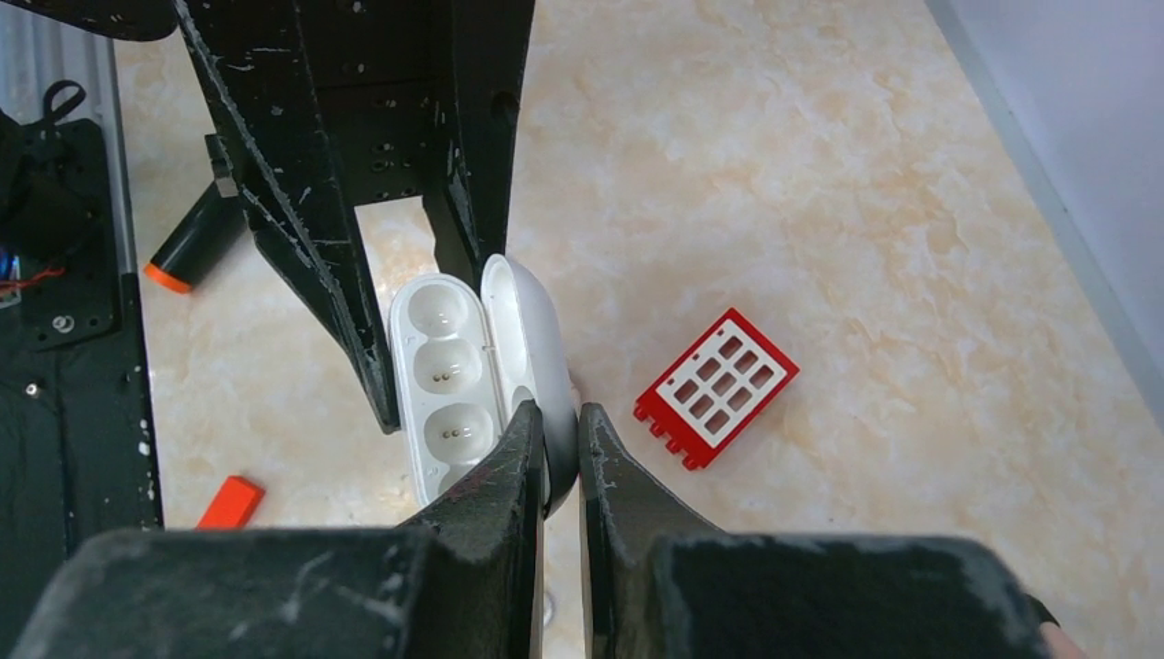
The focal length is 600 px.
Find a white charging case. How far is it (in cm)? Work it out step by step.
Pixel: (478, 353)
Opposite edges: (400, 407), (567, 376)
Apparent size = sqrt((567 - 400)**2 + (407 - 376)**2) = 170 px
Physical size ~ 4.2 cm
Distance = focal length * physical size / apparent size = 600 * 4.2 / 170 = 14.8 cm
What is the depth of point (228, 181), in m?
0.171
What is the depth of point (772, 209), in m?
0.470
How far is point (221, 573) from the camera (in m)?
0.032
